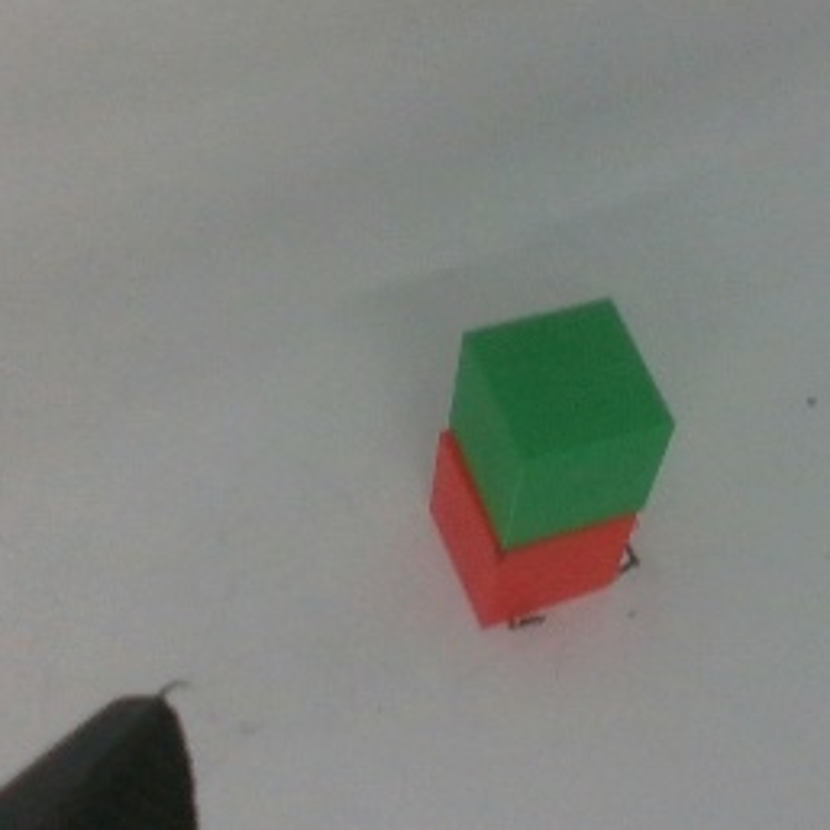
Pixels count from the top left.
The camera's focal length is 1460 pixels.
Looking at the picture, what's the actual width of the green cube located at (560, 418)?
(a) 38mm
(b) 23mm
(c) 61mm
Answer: c
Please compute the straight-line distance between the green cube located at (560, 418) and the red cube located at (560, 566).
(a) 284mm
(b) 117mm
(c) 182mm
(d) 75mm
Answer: d
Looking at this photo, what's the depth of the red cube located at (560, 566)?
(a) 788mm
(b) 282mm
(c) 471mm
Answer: c
